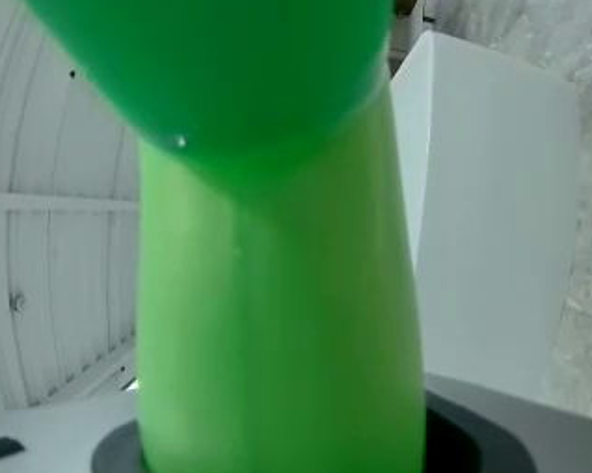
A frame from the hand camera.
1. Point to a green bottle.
[270, 222]
